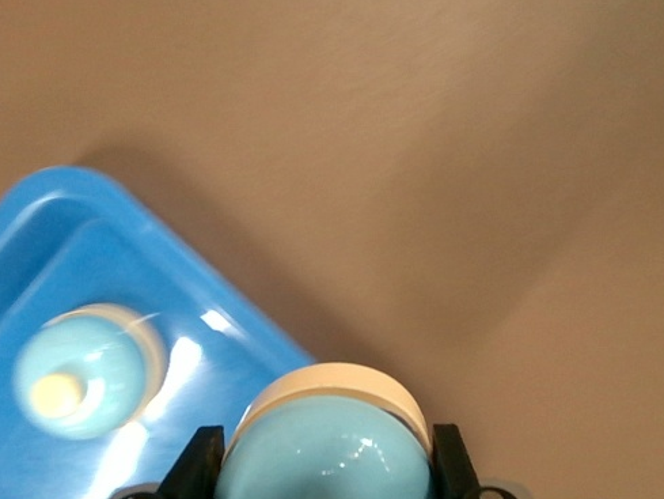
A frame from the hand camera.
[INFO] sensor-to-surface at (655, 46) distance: 24 centimetres.
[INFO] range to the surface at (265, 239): 27 centimetres.
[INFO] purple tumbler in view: No.
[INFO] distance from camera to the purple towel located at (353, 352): Purple towel not found.
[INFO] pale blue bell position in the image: (326, 469)
